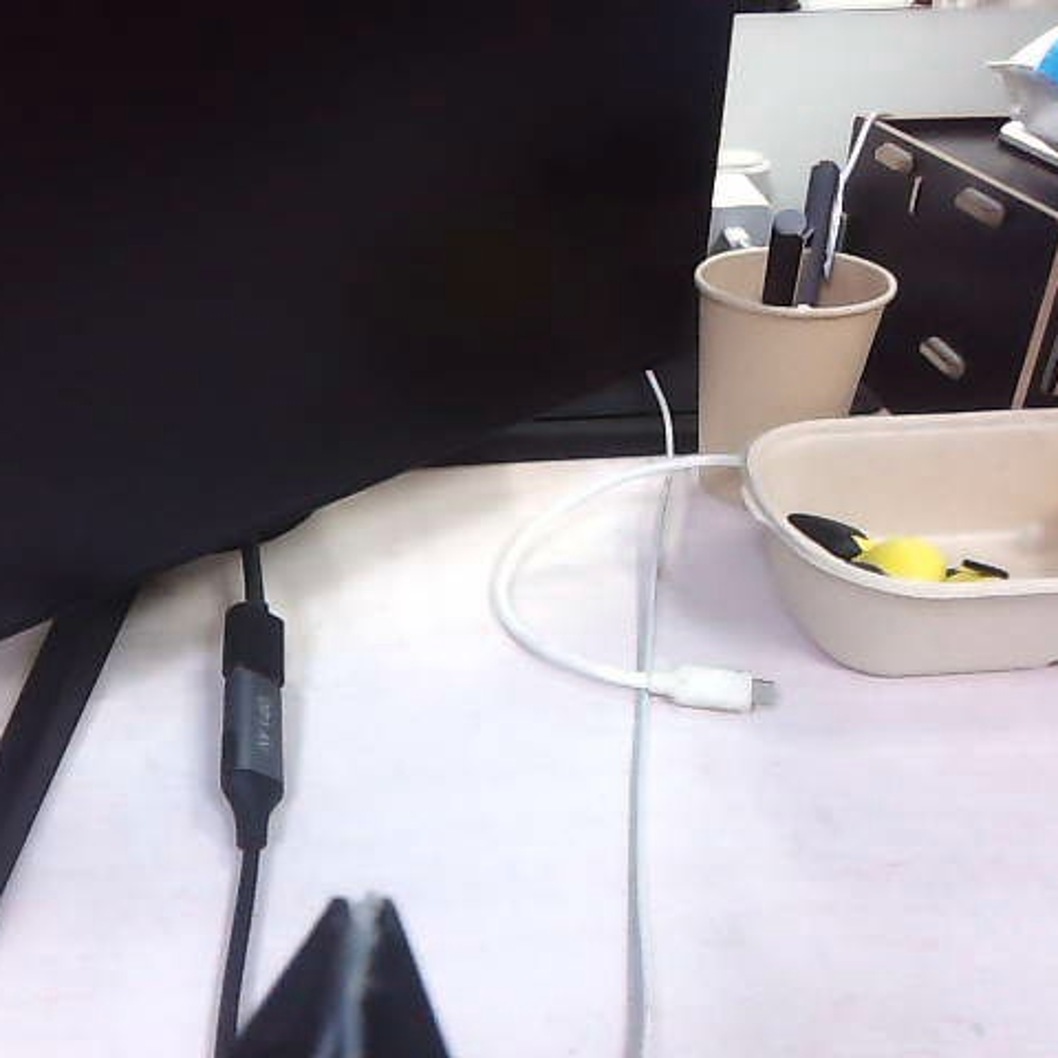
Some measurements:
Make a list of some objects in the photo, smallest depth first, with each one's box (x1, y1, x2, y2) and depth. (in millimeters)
black cable adapter: [220, 597, 284, 851], 280 mm
white USB-C cable: [492, 454, 767, 712], 318 mm
yellow black toy: [789, 514, 1007, 582], 339 mm
black pen: [763, 209, 807, 306], 344 mm
beige paper cup: [694, 249, 897, 503], 386 mm
black pen: [794, 161, 840, 306], 403 mm

